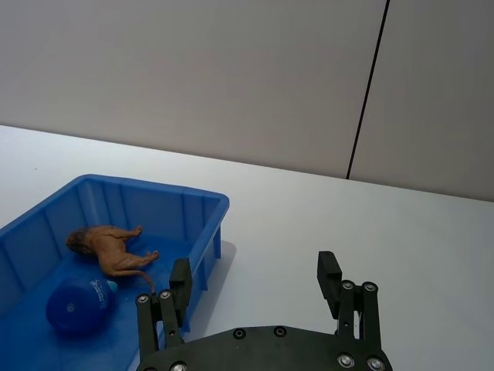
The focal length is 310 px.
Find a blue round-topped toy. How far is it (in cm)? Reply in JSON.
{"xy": [79, 304], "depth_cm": 24.3}
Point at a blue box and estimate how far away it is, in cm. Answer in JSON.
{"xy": [181, 218], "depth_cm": 33.9}
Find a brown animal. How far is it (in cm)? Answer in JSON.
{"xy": [103, 241], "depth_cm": 30.7}
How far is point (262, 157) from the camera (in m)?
0.547
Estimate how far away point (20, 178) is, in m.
0.471
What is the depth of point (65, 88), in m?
0.575
